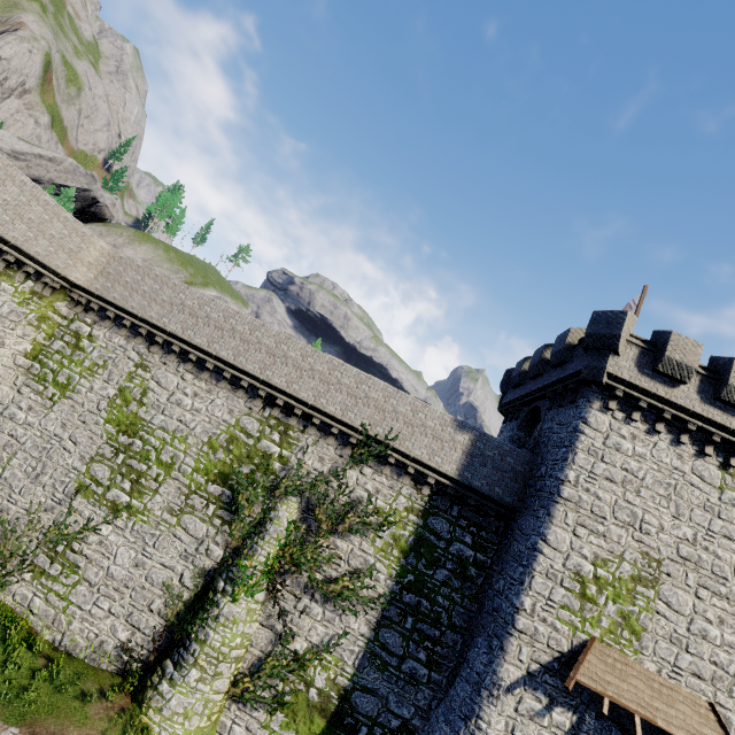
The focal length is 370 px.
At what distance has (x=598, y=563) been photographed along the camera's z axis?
13648 millimetres

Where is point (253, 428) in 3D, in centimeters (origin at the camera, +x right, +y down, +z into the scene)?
(-550, 296, 1769)

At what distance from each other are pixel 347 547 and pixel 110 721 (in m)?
9.95

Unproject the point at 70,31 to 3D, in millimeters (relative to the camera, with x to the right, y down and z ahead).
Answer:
(-58364, -66041, 72250)

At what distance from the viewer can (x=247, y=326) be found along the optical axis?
60.7ft

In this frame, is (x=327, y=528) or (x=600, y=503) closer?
(x=600, y=503)

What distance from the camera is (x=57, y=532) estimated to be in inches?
638

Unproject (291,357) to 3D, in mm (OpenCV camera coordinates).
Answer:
(-3767, -481, 18125)

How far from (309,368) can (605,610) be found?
15.2 m

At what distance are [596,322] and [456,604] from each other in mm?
13608

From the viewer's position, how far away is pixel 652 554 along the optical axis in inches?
542

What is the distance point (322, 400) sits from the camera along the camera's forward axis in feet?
57.7

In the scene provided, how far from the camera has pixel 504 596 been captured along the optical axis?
14133mm

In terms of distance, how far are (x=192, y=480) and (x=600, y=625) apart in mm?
17354

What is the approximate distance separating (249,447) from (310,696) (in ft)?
34.3

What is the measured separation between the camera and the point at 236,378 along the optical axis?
60.1ft

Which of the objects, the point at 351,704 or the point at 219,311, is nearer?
the point at 351,704

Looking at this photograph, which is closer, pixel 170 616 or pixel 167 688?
pixel 167 688

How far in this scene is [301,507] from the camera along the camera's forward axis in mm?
16812

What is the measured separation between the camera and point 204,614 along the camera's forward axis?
585 inches

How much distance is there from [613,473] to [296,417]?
13627 millimetres
